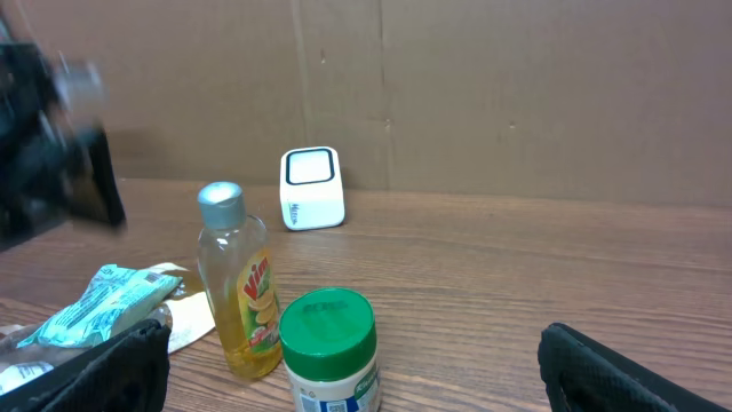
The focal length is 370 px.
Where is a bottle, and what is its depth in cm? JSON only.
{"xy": [235, 269], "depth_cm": 27.3}
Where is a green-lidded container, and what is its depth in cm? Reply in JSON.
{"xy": [326, 322], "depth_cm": 24.9}
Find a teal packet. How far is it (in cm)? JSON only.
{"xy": [126, 291], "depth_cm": 35.1}
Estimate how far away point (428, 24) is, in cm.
52.8
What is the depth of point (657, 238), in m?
0.45
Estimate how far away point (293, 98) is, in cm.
64.5
